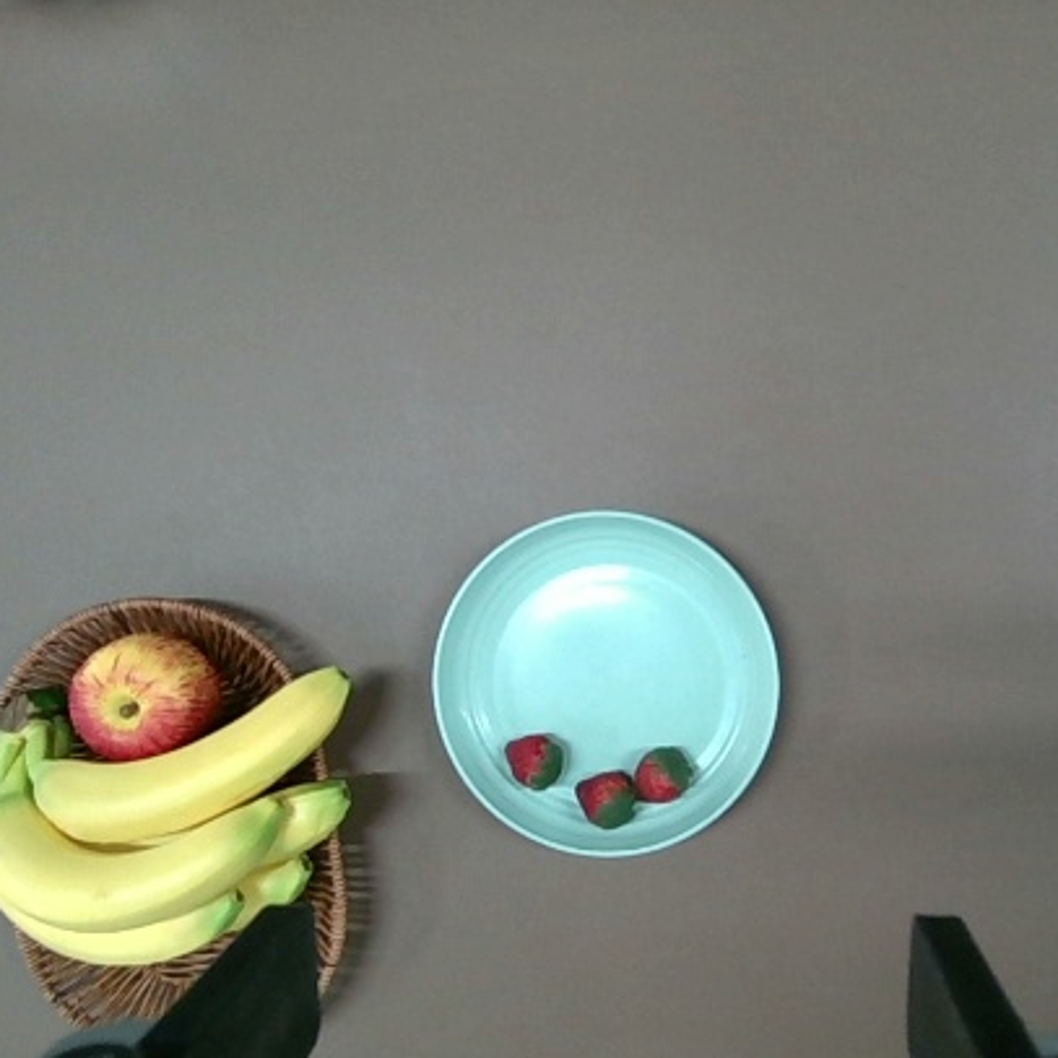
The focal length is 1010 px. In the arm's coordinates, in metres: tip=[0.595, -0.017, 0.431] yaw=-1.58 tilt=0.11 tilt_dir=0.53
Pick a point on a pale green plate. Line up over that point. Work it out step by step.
Pale green plate: at (609, 648)
Spot straight below the gripper: (703, 699)
Offset right in the image: about -0.054 m
Offset up in the image: about 0.031 m
Image right, in the arm's axes = (cos(yaw), sin(yaw)) = (cos(-1.58), sin(-1.58)) = (-0.009, -1.000)
Image up, in the arm's axes = (-sin(yaw), cos(yaw)) = (1.000, -0.009)
Move = offset right * image right + offset up * image up = -0.054 * (-0.009, -1.000) + 0.031 * (1.000, -0.009) = (0.031, 0.054) m
Goal = tip + move = (0.595, -0.017) + (0.031, 0.054) = (0.626, 0.037) m
Distance to move = sqrt(0.031^2 + 0.054^2) = 0.062 m
Already lined up (within 0.02 m)? 0.062 >= 0.02, so no
